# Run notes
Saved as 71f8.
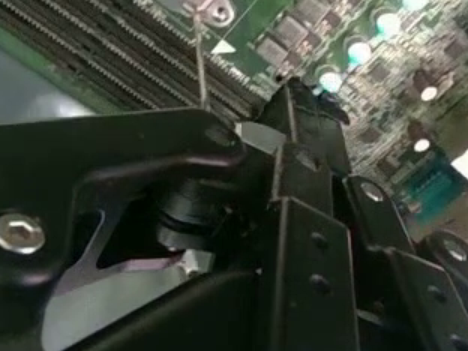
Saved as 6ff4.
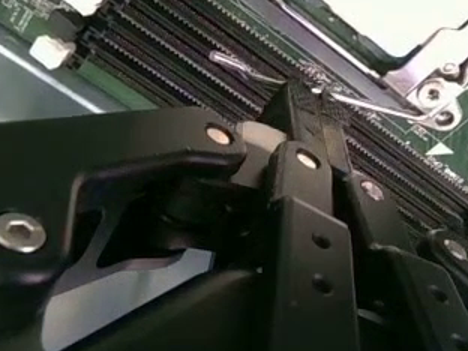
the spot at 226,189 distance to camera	11cm
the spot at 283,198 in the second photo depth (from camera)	10cm
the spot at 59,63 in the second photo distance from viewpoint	17cm
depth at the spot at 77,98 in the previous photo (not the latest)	23cm
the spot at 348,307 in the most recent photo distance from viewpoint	8cm
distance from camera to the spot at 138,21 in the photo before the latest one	21cm
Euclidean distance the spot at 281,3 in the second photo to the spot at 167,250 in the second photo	8cm
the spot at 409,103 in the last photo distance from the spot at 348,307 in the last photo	11cm
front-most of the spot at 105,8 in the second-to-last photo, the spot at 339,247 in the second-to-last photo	The spot at 339,247 in the second-to-last photo
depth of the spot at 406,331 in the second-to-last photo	9cm
